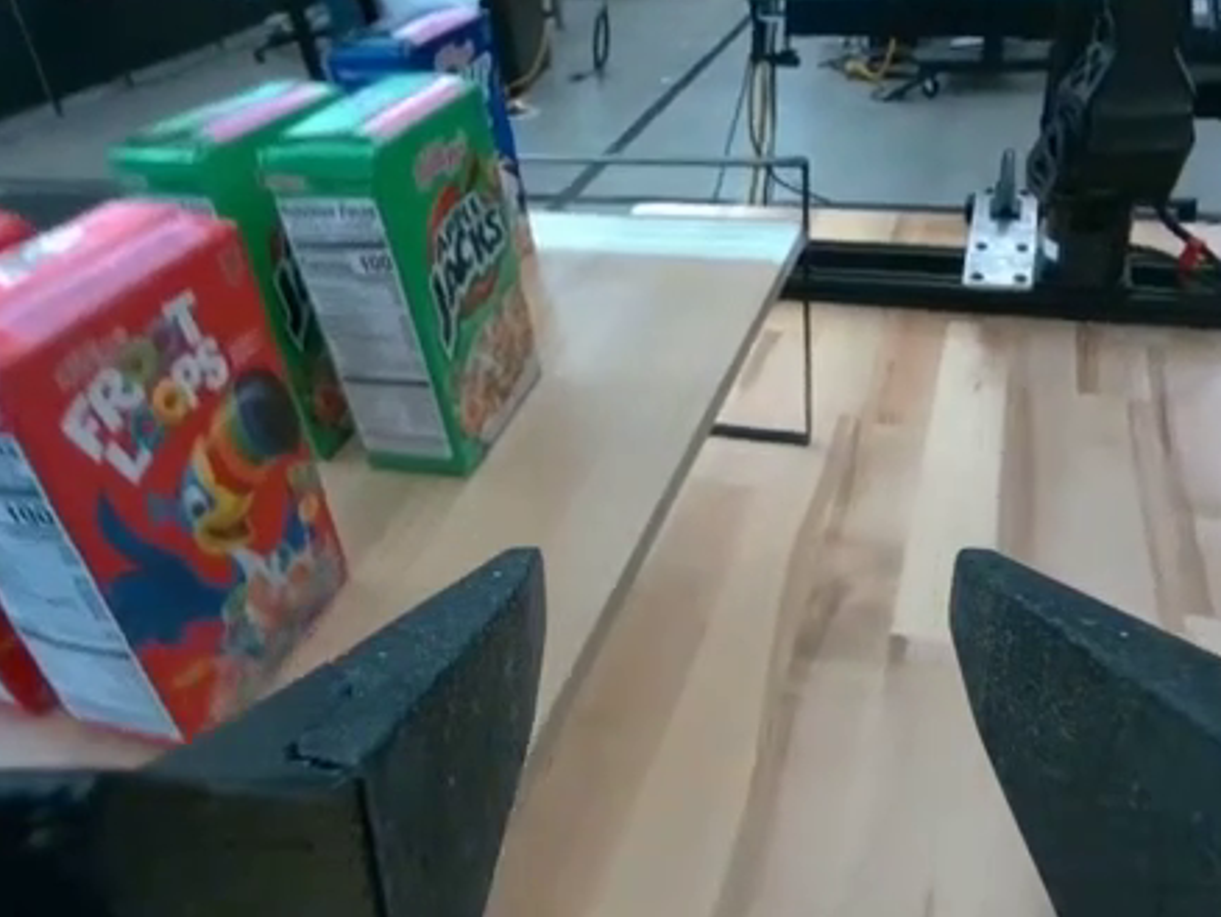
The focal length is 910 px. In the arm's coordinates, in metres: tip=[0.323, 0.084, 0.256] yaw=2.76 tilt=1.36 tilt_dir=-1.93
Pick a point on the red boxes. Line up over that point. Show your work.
Red boxes: at (104, 478)
Where the gripper would land: below the picture
Error right in the picture ≈ -0.134 m
Error up in the picture ≈ 0.074 m
Picture right, in the arm's axes = (cos(yaw), sin(yaw)) = (cos(2.76), sin(2.76)) = (-0.928, 0.372)
Picture up, in the arm's axes = (-sin(yaw), cos(yaw)) = (-0.372, -0.928)
Move = error right · picture right + error up · picture up = -0.134 · (-0.928, 0.372) + 0.074 · (-0.372, -0.928) = (0.097, -0.119) m
Target = tip + move = (0.323, 0.084) + (0.097, -0.119) = (0.420, -0.035) m
Length of the move = √(0.097² + (-0.119)²) = 0.154 m
Lined up already (within 0.02 m)? 0.154 ≥ 0.02, so no
